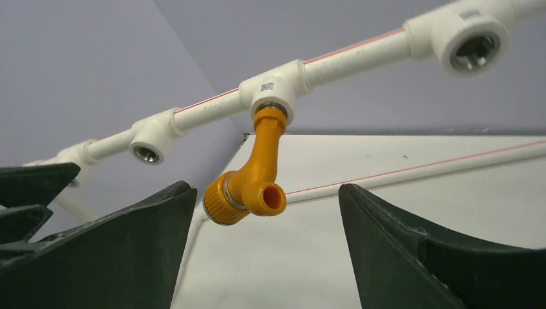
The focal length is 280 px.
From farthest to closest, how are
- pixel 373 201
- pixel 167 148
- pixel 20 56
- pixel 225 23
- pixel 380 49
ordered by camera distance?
pixel 225 23 → pixel 20 56 → pixel 167 148 → pixel 380 49 → pixel 373 201

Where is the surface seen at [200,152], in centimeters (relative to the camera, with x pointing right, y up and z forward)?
(-22.3, 0.3, 88.4)

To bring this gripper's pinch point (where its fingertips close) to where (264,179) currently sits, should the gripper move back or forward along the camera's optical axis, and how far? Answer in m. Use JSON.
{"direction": "forward", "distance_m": 0.033}

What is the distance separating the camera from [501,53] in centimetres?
17.4

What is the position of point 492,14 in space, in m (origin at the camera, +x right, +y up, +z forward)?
(0.141, 0.088, 0.175)

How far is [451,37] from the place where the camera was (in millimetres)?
175

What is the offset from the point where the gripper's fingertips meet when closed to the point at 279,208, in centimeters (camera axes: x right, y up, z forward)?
(0.8, -1.5, 1.9)

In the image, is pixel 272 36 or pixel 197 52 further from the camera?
pixel 197 52

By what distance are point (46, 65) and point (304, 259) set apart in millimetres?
656

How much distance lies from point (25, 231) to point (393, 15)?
1.869 ft

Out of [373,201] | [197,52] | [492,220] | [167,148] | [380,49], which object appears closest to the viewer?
[373,201]

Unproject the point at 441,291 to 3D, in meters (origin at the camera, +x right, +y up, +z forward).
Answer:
(0.038, -0.031, 0.062)

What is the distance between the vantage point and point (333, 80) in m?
0.235

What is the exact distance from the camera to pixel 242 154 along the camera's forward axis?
2.993 feet

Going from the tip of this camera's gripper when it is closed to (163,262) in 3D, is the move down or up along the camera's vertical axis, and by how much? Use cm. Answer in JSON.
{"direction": "down", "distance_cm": 2.4}

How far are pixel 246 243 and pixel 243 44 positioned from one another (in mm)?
483

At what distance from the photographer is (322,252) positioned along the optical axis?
54.0 cm

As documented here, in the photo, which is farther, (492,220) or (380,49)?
(492,220)

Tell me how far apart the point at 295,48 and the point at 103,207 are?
1.944ft

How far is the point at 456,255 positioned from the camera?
2.23 inches

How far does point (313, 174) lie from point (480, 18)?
21.36 inches

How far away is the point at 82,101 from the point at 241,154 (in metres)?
0.455

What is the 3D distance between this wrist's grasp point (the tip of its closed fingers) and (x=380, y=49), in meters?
0.146

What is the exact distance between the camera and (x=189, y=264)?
2.190 ft

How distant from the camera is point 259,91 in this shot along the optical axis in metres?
0.236

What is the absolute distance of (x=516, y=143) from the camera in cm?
51.6

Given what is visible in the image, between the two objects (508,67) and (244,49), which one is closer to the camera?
(508,67)
